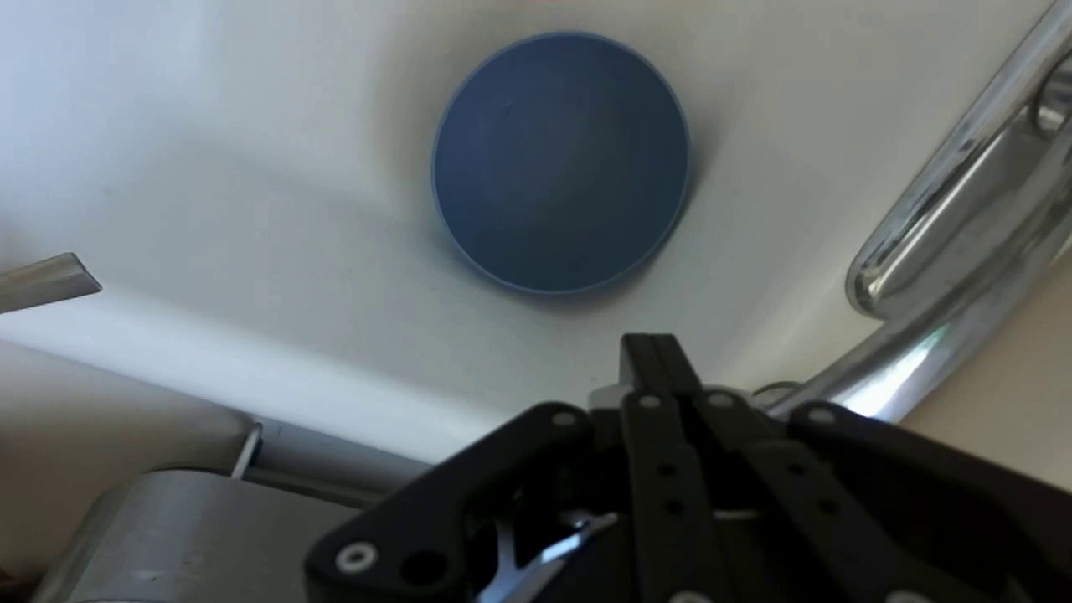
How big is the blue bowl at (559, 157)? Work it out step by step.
Real size ≈ 17.3 cm
Edge pixels: (560, 33), (560, 293)
Apparent size = 293 − 33 = 260 px
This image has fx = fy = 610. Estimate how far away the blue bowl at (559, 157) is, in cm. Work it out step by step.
Distance from the camera = focal length × real size / apparent size = 610 × 17.3 / 260 = 40.6 cm
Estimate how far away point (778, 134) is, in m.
0.39
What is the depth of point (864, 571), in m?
0.07
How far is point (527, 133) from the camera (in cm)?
44.0
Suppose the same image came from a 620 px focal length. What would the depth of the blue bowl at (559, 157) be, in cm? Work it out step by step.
Distance from the camera = focal length × real size / apparent size = 620 × 17.3 / 260 = 41.3 cm
